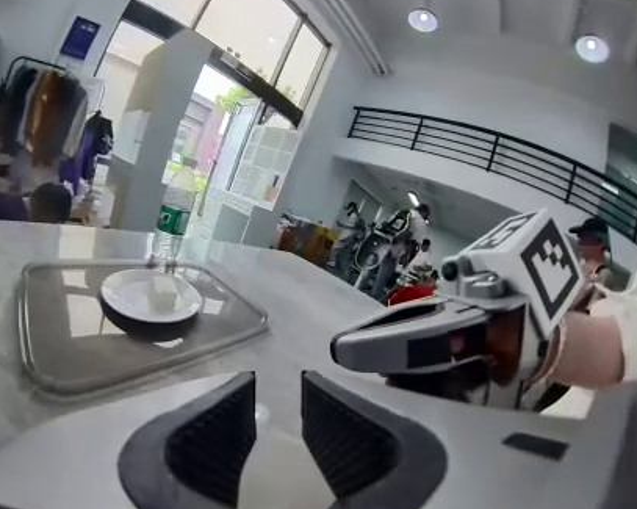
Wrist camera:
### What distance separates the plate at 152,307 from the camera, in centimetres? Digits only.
27.5

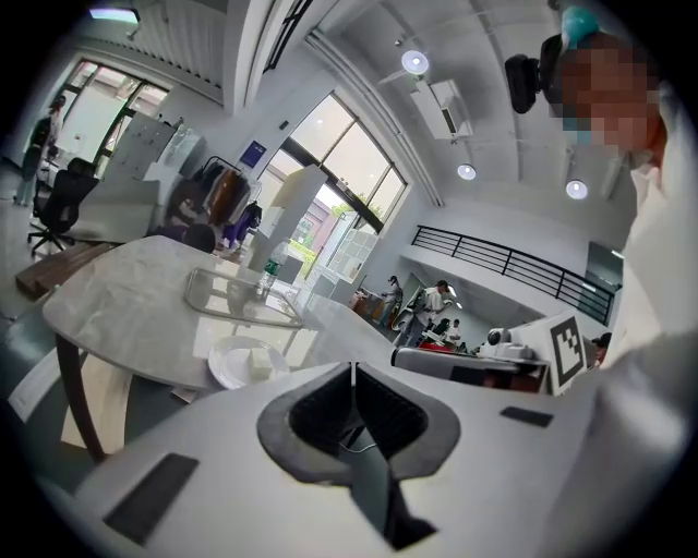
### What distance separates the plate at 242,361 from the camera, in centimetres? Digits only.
23.7

